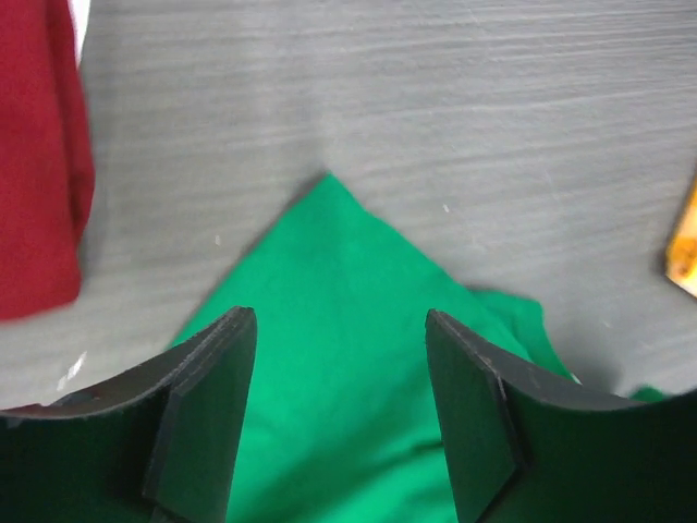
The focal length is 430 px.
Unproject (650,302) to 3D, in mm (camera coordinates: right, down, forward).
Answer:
(261, 33, 366)

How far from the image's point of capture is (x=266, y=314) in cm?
27.1

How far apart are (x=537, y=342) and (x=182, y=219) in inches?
10.57

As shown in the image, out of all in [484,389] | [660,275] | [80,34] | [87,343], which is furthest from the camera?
[660,275]

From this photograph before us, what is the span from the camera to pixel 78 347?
0.25 m

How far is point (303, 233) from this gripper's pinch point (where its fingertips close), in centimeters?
12.9

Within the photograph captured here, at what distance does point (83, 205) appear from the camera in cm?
23.1

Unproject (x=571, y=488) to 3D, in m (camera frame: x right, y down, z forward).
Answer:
(0.031, 0.031, 0.058)

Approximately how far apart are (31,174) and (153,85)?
0.08 meters

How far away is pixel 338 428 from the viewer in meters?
0.29

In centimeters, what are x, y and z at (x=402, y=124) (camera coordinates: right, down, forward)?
(3.5, -9.2, 28.2)

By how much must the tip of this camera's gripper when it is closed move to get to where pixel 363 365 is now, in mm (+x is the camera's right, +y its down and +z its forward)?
(13, 52, 144)

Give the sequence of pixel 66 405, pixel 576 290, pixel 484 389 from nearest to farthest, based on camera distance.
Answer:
1. pixel 66 405
2. pixel 484 389
3. pixel 576 290

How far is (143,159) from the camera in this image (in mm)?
242

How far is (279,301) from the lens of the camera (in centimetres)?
27.2

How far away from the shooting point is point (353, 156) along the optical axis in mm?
276

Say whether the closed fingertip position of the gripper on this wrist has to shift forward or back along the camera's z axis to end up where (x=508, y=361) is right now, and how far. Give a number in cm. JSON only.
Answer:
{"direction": "back", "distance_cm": 5.5}

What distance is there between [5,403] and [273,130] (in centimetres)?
21.9

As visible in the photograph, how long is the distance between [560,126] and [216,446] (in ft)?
1.05

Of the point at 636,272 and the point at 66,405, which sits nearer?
the point at 66,405

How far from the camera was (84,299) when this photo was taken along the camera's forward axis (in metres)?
0.24

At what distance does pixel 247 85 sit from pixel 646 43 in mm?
307

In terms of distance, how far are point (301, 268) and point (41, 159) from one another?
0.475 feet

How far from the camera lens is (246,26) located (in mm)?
247

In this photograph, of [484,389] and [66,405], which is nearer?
[66,405]

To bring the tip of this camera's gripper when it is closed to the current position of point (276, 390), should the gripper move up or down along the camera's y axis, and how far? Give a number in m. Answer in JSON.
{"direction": "down", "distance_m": 0.065}
